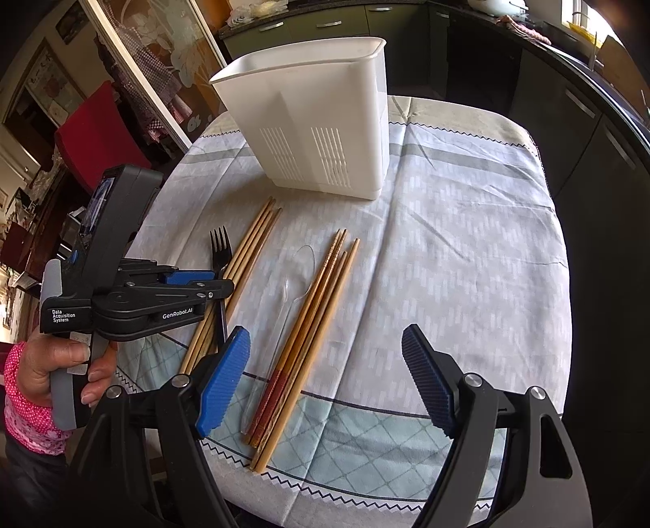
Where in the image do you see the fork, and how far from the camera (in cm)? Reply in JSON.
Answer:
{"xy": [219, 248], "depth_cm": 27.1}

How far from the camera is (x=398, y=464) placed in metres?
0.15

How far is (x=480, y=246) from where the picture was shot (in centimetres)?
20.7

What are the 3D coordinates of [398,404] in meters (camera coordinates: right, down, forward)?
(0.061, 0.109, 0.173)

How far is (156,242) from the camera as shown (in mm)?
311

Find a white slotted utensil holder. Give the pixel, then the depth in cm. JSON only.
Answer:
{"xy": [317, 122], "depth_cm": 17.3}

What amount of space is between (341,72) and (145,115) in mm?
1249

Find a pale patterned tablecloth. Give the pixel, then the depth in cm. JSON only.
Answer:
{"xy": [447, 244], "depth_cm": 21.6}

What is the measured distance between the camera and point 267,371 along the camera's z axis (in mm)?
207

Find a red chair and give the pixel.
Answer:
(94, 134)

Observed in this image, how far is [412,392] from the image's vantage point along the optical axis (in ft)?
0.57

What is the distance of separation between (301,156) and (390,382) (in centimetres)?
21.6

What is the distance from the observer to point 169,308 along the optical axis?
134mm

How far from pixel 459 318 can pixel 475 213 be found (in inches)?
4.47

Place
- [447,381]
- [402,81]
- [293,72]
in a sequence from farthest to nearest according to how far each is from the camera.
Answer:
[402,81], [293,72], [447,381]

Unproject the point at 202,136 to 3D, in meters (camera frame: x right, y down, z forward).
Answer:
(-0.238, -0.260, 0.404)

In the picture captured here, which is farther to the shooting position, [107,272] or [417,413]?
[417,413]

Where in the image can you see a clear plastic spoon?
[301,264]

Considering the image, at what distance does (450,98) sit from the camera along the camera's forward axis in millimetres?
1122

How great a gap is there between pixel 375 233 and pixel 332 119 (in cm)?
11.5

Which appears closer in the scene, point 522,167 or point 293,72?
point 293,72

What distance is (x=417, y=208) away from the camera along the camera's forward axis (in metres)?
0.24
